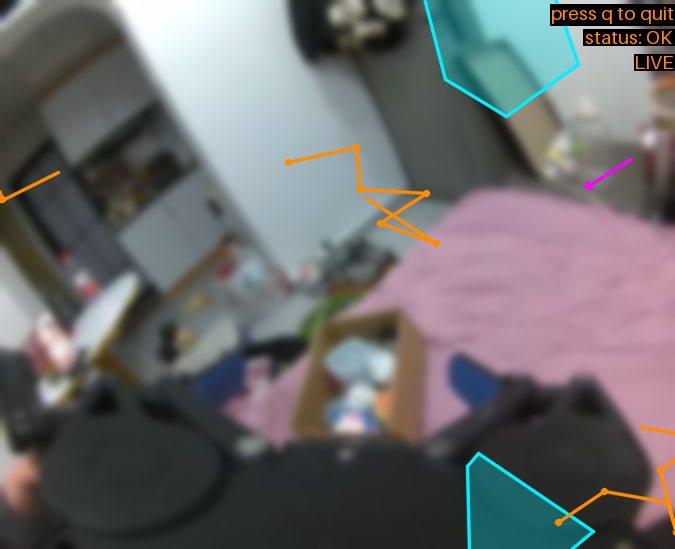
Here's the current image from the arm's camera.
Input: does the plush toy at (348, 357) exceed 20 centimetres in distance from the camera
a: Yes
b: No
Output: a
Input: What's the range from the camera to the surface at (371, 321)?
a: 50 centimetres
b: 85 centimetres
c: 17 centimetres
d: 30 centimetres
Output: a
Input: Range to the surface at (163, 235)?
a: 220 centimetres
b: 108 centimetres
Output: a
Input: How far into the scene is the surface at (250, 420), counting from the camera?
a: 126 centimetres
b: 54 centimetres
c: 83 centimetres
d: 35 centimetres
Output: b
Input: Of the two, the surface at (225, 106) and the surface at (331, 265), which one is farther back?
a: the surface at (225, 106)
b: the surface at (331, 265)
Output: b
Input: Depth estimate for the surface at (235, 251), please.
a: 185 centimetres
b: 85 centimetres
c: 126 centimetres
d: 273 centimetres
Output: a
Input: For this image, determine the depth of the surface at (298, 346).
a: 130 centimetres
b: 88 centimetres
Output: a
